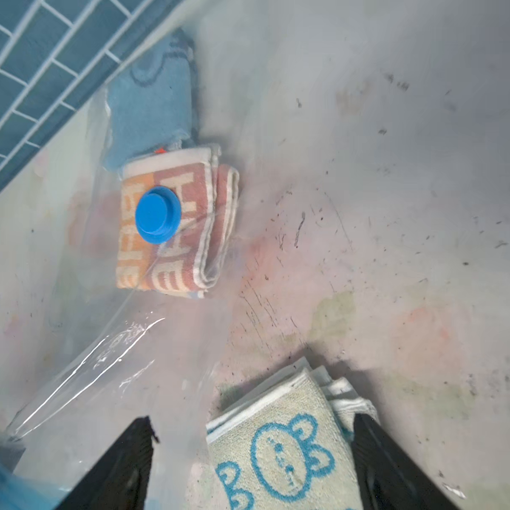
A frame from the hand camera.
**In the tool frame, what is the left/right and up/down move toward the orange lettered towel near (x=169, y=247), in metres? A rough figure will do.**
0.08 m left; 0.03 m down

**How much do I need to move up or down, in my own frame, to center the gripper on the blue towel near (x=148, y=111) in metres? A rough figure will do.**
0.09 m up

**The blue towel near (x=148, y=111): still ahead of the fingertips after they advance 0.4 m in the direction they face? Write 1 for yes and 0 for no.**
0

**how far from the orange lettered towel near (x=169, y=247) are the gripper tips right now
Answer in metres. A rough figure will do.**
about 0.22 m

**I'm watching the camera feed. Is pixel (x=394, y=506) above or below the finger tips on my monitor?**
below

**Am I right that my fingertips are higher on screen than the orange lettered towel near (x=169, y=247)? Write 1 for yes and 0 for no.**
0

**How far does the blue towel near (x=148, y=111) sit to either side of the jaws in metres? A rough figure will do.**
0.11 m left

